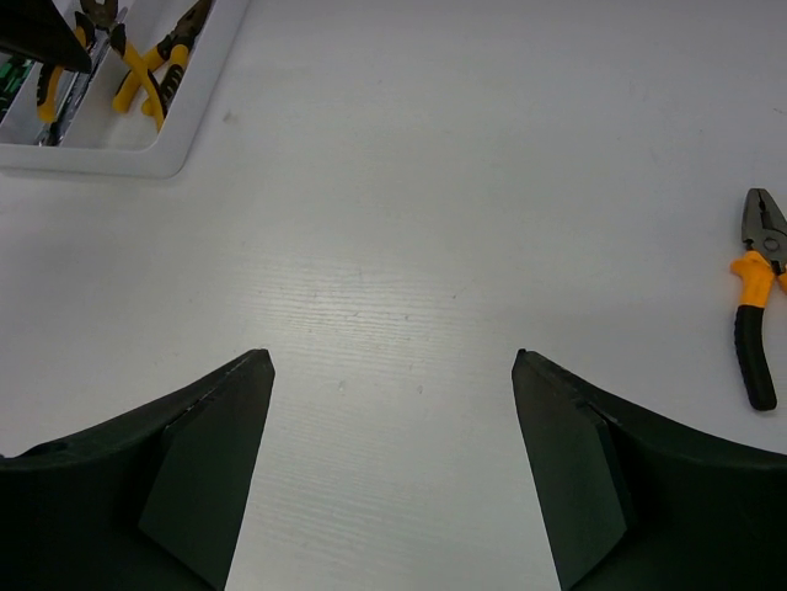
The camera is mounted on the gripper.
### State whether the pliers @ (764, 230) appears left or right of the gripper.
right

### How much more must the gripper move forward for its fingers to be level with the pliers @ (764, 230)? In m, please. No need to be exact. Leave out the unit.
0.14

